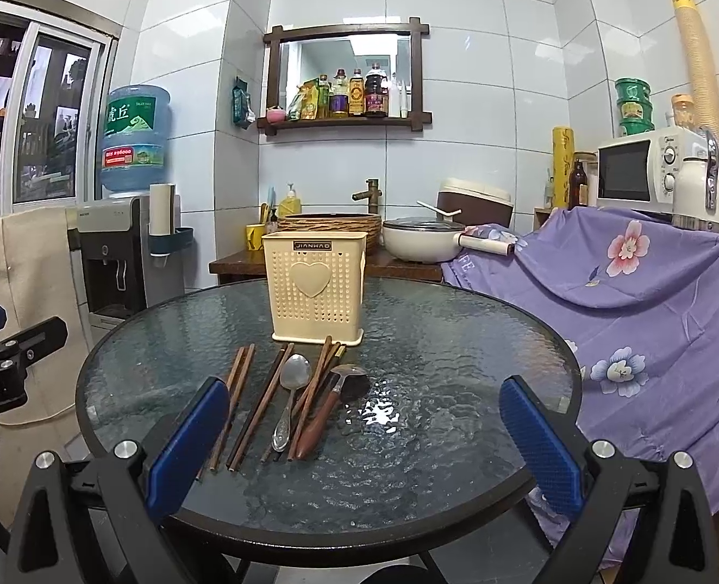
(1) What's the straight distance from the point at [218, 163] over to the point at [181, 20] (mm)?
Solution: About 728 millimeters apart.
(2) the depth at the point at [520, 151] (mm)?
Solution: 1297 millimeters, roughly.
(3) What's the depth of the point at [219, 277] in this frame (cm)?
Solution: Maybe 117.9 centimeters.
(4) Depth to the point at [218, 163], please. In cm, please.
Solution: 109.9 centimeters from the camera.
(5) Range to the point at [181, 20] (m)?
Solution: Somewhere near 0.906 meters.
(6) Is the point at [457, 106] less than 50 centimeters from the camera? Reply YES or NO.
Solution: NO
